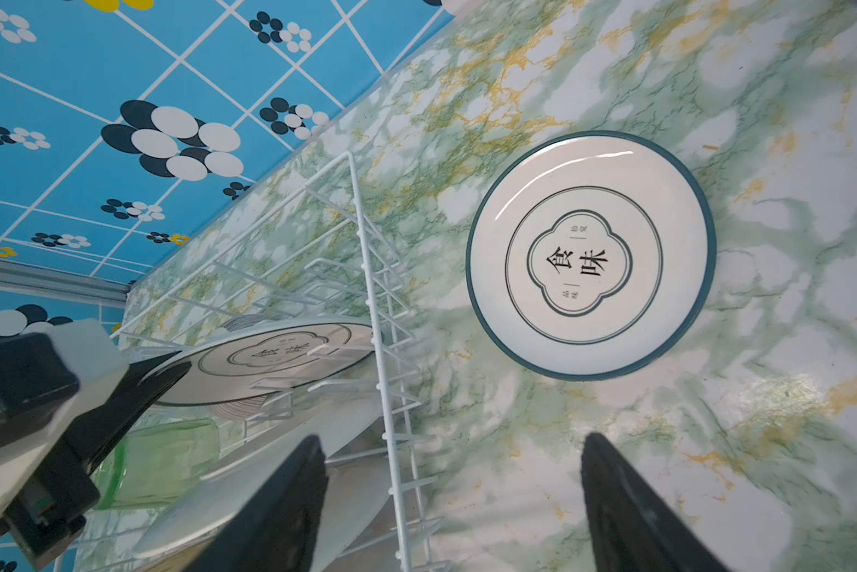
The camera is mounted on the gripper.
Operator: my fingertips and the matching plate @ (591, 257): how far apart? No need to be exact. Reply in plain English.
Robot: Distance from the fingertips to the matching plate @ (591, 257): 0.21 m.
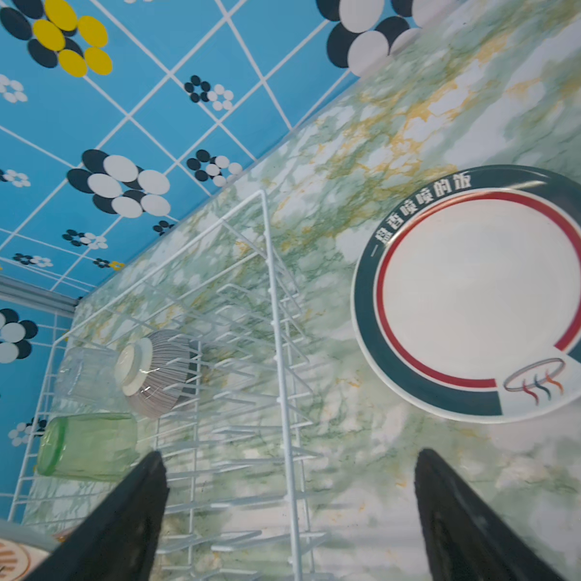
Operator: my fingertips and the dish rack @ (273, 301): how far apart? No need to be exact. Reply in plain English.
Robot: Distance from the fingertips to the dish rack @ (273, 301): 0.15 m.
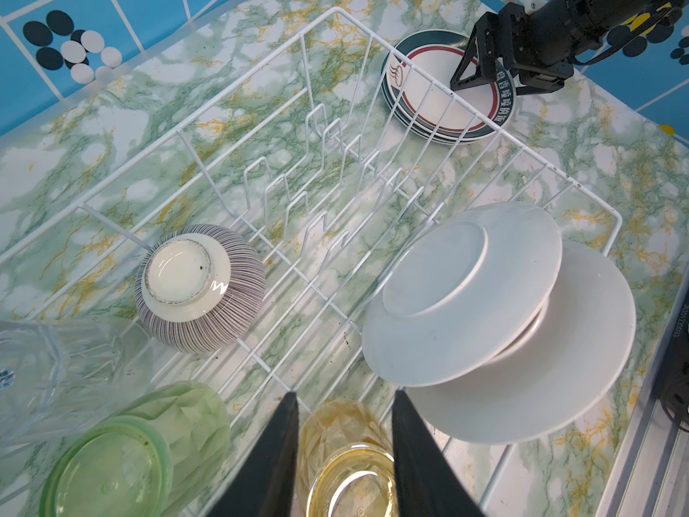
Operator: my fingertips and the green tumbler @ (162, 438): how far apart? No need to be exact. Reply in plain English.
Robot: Distance from the fingertips to the green tumbler @ (162, 438): 0.15 m.
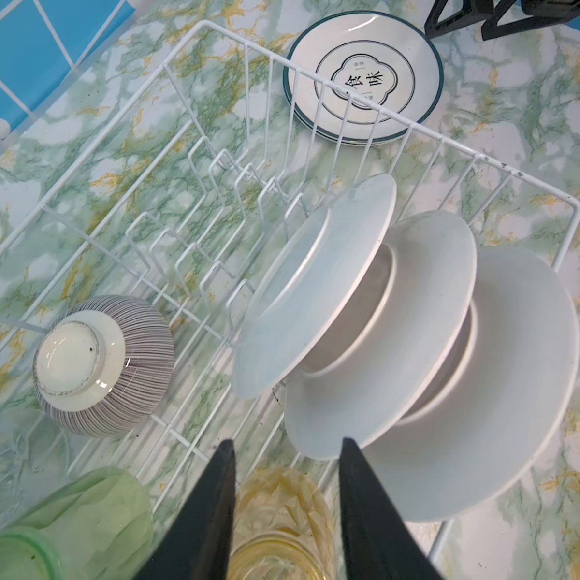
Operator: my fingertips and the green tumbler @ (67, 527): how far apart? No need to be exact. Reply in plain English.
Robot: Distance from the fingertips to the green tumbler @ (67, 527): 0.19 m.
